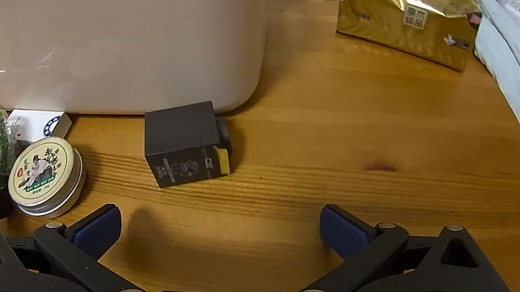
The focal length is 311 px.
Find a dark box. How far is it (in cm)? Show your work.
Pixel: (185, 149)
Opposite edges: (143, 152), (229, 136)
Apparent size = √((229 − 143)² + (152 − 136)²) = 87 px
True size ≈ 4.6 cm
Distance = focal length × true size / apparent size = 311 × 4.6 / 87 = 16.4 cm
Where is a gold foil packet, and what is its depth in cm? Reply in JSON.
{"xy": [410, 18], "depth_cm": 21.6}
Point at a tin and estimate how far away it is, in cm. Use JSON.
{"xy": [47, 175], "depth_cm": 16.4}
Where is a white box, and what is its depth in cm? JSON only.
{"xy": [40, 123], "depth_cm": 20.3}
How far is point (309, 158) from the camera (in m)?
0.183
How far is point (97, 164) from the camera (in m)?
0.193
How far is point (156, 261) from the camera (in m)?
0.147
